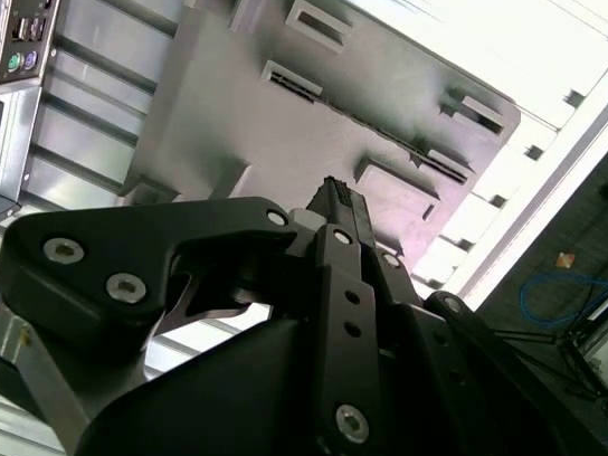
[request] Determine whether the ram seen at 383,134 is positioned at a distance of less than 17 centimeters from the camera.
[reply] Nope.
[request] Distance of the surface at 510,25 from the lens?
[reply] Approximately 26.4 centimeters.
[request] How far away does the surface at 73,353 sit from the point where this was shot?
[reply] Depth: 7.3 centimeters.
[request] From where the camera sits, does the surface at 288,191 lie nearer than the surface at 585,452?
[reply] Nope.
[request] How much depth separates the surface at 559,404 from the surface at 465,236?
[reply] 22.7 centimeters, approximately.
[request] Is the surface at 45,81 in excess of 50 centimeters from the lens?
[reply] Nope.
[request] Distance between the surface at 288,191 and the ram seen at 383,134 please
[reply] Around 7.5 centimeters.
